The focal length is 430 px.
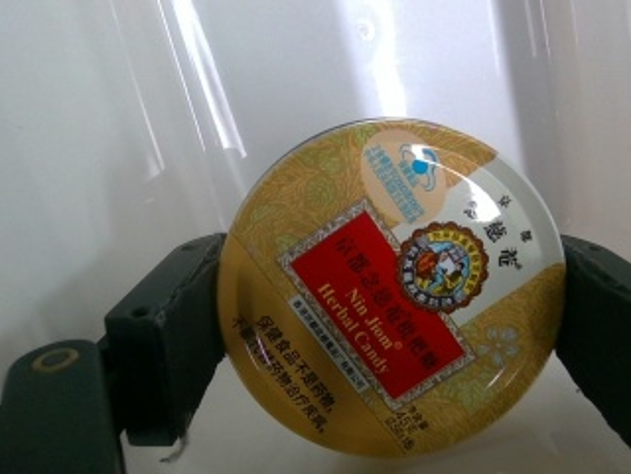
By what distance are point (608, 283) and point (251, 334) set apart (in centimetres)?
6.6

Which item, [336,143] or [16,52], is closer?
[336,143]

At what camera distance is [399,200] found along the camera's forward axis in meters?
0.08

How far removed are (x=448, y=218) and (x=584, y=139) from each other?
145 mm

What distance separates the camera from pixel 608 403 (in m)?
0.07

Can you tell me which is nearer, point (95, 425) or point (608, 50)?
point (95, 425)

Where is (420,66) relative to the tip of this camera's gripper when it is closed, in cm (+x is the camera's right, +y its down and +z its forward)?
(2.6, -7.7, 6.4)

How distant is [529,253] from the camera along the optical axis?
0.254 feet

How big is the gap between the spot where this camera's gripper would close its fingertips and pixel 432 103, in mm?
97

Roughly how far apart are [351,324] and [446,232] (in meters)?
0.03

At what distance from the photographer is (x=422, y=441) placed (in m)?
0.09

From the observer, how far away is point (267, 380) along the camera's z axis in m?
0.09

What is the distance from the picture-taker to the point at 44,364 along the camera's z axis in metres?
0.06

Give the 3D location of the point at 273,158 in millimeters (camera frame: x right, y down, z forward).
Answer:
(-17, -33, 181)

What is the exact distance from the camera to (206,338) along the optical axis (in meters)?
0.08

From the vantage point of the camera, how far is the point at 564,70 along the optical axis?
175 millimetres

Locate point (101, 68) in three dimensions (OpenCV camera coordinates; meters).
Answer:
(-0.083, -0.066, 0.174)

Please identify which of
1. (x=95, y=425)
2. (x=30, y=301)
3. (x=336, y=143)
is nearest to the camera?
(x=95, y=425)

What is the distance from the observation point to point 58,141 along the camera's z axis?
0.587 feet

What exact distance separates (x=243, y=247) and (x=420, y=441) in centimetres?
5.3

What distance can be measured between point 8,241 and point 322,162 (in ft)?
0.55

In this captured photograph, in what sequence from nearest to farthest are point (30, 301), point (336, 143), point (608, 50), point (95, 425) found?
point (95, 425)
point (336, 143)
point (608, 50)
point (30, 301)

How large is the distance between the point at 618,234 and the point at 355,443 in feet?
0.57

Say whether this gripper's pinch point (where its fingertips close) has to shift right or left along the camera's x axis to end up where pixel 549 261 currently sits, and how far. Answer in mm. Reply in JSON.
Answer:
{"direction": "right", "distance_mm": 26}

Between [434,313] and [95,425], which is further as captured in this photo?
[434,313]

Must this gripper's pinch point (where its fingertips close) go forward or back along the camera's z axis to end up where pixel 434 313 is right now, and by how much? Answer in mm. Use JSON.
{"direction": "back", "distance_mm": 31}

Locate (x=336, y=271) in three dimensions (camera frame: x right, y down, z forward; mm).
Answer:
(4, 6, 80)
